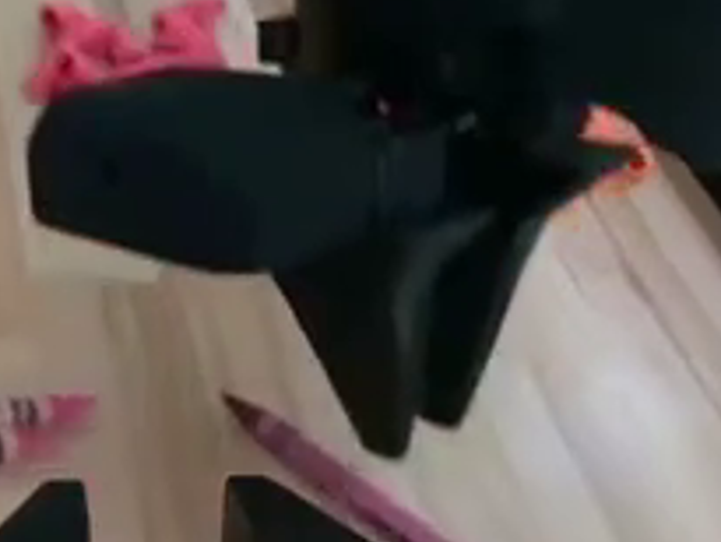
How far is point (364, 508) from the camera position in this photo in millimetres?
308

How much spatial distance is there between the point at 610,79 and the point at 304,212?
65mm

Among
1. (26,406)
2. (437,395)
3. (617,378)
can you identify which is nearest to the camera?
(26,406)

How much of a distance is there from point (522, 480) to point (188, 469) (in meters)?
0.103

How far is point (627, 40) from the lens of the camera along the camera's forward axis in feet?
0.738

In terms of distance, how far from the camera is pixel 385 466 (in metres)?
0.326

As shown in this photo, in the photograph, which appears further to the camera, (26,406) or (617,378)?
(617,378)

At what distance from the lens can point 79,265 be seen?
0.330 meters

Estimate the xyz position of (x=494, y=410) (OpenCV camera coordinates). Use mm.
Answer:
(38, 42, 363)

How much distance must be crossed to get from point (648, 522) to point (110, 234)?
213 mm

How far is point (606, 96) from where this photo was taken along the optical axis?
0.231 metres

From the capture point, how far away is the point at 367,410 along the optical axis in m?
0.279

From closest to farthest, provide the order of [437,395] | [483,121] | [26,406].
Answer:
1. [483,121]
2. [26,406]
3. [437,395]

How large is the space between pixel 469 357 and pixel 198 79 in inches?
4.48

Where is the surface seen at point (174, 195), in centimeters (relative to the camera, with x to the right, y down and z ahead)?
(-3.2, -1.3, 19.6)

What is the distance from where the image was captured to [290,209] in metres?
0.200

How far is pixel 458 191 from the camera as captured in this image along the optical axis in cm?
25.6

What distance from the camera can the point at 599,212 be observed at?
0.469 metres

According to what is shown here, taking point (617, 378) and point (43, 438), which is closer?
point (43, 438)

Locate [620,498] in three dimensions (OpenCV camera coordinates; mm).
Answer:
(73, 67, 360)

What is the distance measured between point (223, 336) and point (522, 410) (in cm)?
9.6

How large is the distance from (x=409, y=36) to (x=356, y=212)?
1.69 inches

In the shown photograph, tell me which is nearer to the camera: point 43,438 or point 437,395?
point 43,438
